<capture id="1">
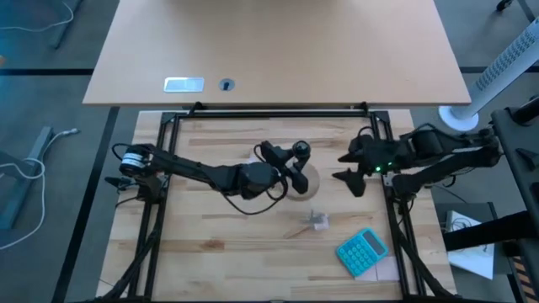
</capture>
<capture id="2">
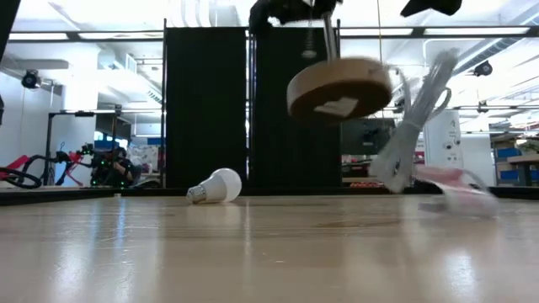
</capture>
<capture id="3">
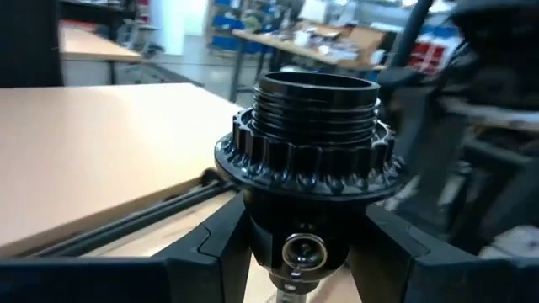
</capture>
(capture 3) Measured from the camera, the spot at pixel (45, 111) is 0.786 meters away.
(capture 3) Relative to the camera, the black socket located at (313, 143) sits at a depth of 0.065 meters.
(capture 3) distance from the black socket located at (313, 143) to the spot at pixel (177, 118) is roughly 0.966 meters
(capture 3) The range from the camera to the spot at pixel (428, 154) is 0.206 meters.
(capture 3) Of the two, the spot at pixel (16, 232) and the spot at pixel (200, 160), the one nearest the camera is the spot at pixel (16, 232).
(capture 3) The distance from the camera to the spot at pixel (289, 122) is 0.065 meters.
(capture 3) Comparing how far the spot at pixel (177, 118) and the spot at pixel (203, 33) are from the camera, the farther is the spot at pixel (203, 33).
